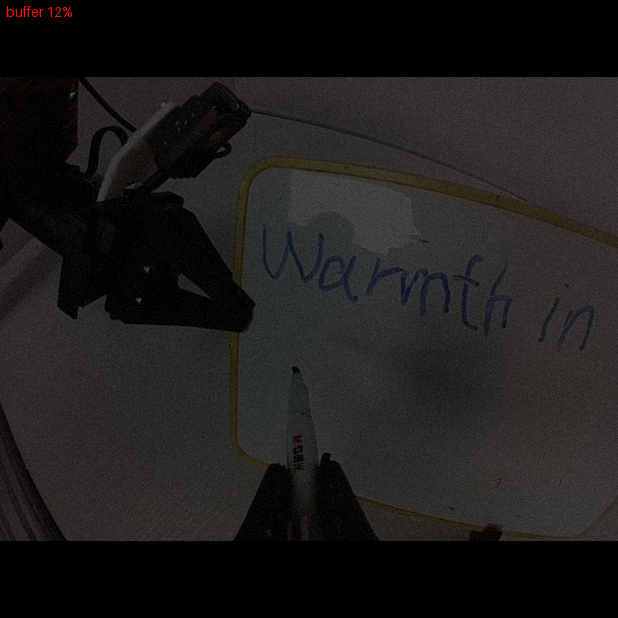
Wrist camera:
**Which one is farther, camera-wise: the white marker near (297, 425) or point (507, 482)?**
Point (507, 482).

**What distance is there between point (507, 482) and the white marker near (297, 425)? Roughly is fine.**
17 cm.

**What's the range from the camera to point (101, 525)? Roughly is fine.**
23 cm.

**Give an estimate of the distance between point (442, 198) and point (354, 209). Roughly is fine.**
4 cm.

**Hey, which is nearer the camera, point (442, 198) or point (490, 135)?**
Point (442, 198).

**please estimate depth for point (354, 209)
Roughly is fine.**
15 cm.

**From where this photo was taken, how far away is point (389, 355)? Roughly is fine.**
17 cm.

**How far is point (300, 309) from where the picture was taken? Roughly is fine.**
18 cm.

